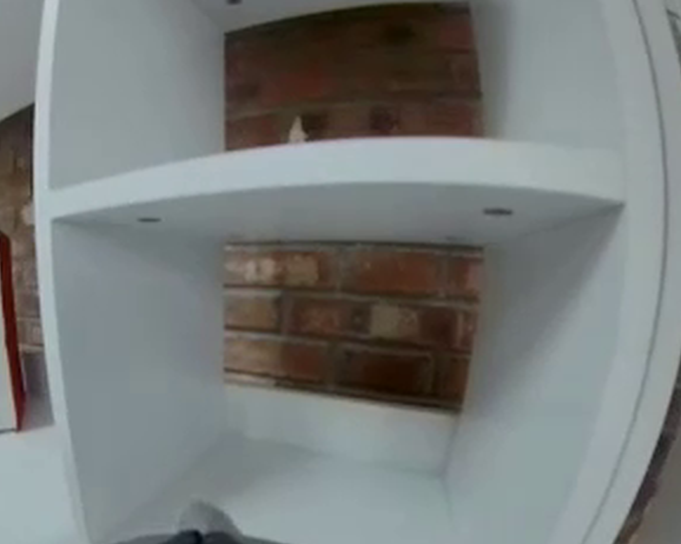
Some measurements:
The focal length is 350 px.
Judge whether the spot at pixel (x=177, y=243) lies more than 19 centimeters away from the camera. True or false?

true

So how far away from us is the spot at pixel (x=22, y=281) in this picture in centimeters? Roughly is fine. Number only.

51

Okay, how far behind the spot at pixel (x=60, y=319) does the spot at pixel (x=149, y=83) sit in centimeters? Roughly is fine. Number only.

9

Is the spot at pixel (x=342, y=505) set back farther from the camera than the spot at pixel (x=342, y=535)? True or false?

true

